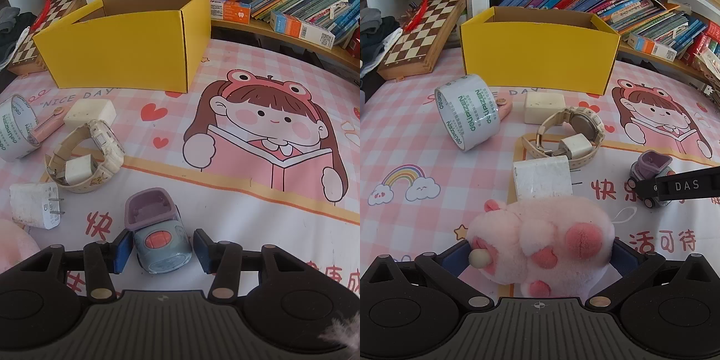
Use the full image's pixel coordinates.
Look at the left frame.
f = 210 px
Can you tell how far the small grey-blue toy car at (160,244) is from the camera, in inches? The depth is 4.6 in.
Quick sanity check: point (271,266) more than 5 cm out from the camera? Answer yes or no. yes
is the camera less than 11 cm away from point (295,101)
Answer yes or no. no
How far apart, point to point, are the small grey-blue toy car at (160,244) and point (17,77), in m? Roughly 0.589 m in a straight line.
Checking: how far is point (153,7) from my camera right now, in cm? Its depth is about 30.6 cm.
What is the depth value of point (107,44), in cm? I'd estimate 20.7 cm.
